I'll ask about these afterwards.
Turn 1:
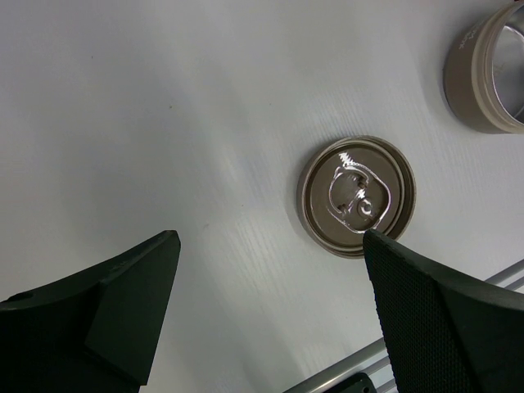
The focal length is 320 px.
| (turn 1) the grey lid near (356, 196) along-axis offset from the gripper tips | 118 mm |
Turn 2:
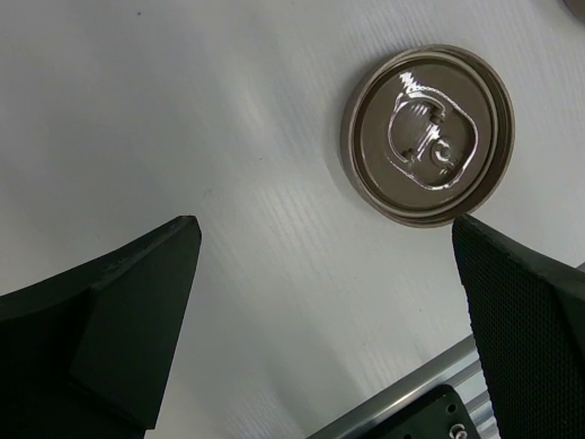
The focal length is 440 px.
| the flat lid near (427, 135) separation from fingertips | 164 mm |
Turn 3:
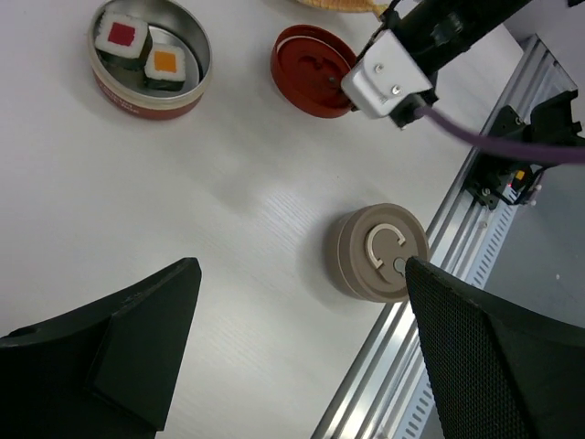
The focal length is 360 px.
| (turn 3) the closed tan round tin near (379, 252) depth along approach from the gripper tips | 152 mm |
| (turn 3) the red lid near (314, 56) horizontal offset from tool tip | 16 mm to the right |
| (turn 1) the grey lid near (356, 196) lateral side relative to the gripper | Right |
